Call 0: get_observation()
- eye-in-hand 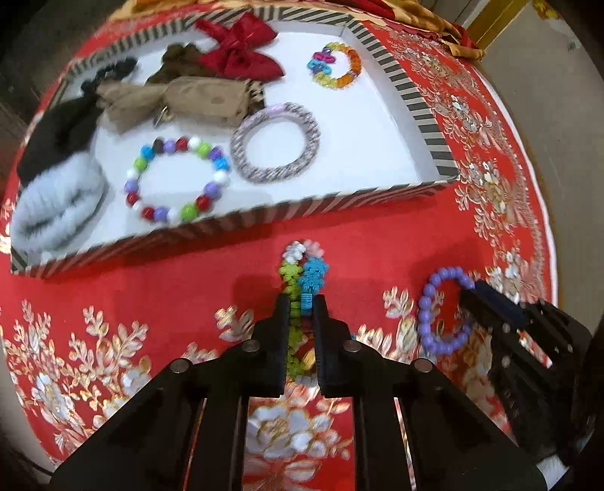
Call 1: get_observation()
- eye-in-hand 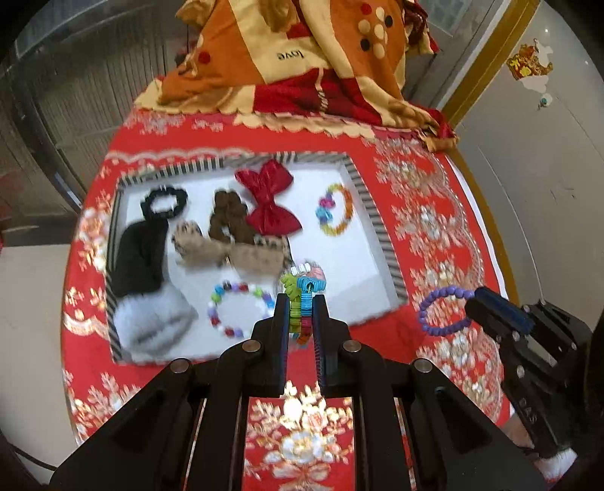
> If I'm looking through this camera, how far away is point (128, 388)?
169 mm
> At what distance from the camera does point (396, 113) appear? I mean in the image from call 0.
164 mm
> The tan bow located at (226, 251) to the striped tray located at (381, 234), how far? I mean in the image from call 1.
187 mm
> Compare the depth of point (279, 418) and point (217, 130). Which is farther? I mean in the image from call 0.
Point (217, 130)
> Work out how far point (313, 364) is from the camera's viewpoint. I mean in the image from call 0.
125 mm
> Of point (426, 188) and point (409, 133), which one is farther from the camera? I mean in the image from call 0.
Point (409, 133)
